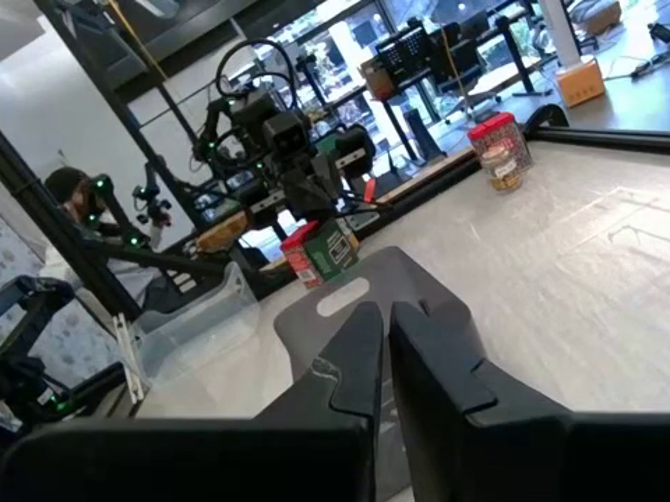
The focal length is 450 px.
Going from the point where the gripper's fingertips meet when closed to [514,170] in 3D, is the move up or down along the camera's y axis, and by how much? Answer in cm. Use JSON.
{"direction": "up", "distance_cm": 12.8}

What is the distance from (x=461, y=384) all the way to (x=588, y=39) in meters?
4.97

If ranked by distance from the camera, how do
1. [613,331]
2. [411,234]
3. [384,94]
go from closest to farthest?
[613,331], [411,234], [384,94]

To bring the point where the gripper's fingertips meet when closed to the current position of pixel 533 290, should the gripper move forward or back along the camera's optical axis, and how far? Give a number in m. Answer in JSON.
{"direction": "forward", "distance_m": 0.287}

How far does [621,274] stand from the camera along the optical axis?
0.35 meters

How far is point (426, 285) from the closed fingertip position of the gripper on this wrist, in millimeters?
218

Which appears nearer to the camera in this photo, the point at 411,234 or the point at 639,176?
the point at 639,176

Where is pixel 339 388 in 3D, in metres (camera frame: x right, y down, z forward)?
(0.001, 0.020, 0.065)

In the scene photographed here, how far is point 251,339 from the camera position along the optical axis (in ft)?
2.11

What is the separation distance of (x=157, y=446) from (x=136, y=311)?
2.705ft

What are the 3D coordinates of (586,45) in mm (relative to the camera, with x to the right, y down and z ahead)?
(2293, -1874, 4019)

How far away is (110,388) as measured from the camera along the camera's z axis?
0.82 metres

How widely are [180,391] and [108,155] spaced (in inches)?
105.60

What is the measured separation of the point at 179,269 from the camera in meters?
0.79

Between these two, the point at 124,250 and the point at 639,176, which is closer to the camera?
the point at 639,176

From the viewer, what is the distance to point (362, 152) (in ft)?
2.02

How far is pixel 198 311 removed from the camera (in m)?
0.67

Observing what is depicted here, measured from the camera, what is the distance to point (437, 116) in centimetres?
329.1

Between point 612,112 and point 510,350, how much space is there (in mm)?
3552

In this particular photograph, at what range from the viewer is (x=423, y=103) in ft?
10.64

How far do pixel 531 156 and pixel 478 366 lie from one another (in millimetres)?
691

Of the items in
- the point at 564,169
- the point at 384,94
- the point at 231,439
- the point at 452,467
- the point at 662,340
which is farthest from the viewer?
the point at 384,94

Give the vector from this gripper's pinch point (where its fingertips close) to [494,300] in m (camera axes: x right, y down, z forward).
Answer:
(0.134, 0.027, 0.306)

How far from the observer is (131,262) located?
77.5 cm

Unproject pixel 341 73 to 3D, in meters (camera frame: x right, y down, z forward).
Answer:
(0.045, -1.224, 3.116)

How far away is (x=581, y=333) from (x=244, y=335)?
478mm

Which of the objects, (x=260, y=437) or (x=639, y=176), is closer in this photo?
(x=260, y=437)
